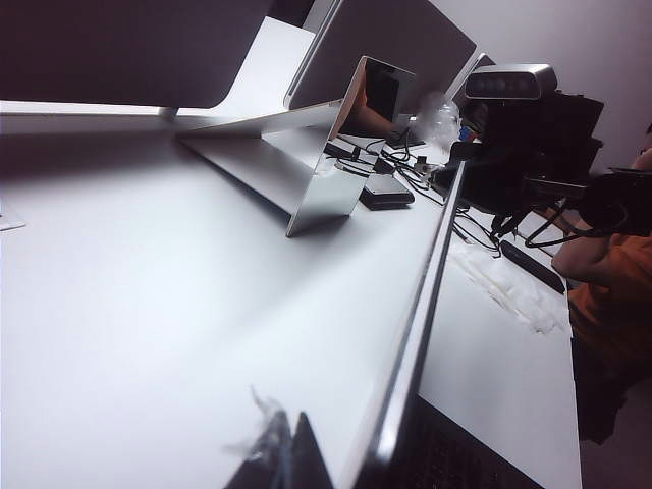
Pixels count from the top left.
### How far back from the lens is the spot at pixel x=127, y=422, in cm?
Roughly 29.8 centimeters.

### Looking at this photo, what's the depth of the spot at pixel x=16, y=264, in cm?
34.7 centimeters, roughly.

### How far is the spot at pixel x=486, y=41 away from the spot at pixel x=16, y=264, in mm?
Approximately 2297 millimeters.

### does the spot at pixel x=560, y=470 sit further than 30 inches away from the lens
No

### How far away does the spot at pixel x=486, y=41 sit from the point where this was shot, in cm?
That's 219.4 centimeters.

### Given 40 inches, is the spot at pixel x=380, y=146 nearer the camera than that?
Yes

